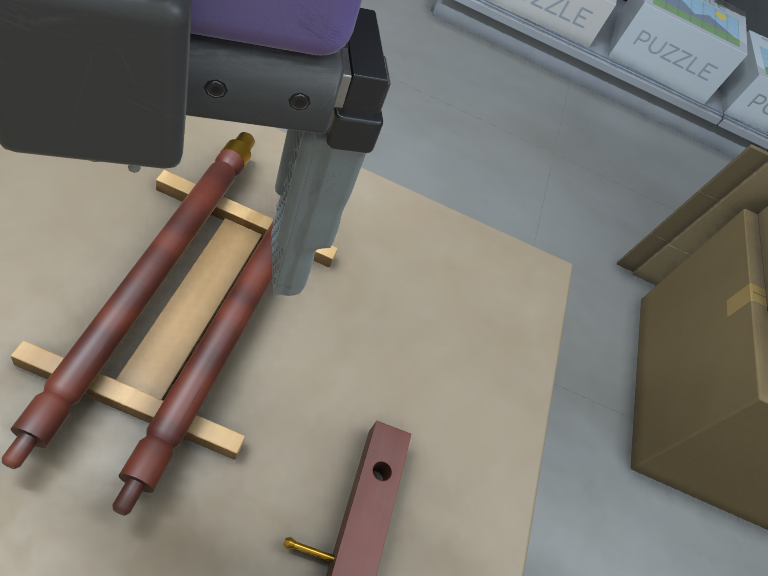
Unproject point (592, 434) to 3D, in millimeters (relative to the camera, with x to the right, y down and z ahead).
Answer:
(465, 326, 1412)

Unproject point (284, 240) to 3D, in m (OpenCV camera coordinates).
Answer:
(-0.031, -0.015, 0.197)

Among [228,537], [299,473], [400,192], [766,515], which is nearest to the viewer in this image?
[228,537]

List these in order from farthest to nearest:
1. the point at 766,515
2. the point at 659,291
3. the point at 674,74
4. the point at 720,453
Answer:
the point at 674,74 > the point at 659,291 > the point at 766,515 > the point at 720,453

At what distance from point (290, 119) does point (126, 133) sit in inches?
1.58

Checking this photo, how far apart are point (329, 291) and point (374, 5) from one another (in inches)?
74.78

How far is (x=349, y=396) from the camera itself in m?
0.42

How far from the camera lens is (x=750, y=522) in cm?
140.5

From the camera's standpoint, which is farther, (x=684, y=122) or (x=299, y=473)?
(x=684, y=122)

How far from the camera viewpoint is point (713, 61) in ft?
6.59

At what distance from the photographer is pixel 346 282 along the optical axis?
47.1 cm

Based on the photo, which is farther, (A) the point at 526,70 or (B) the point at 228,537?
(A) the point at 526,70

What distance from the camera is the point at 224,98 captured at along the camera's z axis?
0.445ft

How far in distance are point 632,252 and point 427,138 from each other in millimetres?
644

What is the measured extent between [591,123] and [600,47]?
0.883ft

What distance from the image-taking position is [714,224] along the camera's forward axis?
4.942ft

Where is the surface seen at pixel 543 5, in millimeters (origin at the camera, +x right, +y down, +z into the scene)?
(514, -910, 2042)

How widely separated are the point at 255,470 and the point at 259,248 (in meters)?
0.14

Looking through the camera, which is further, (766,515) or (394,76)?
(394,76)

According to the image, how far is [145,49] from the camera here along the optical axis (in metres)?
0.10

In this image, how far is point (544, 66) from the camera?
2198 millimetres

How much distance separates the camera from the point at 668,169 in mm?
2079

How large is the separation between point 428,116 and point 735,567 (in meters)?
1.36
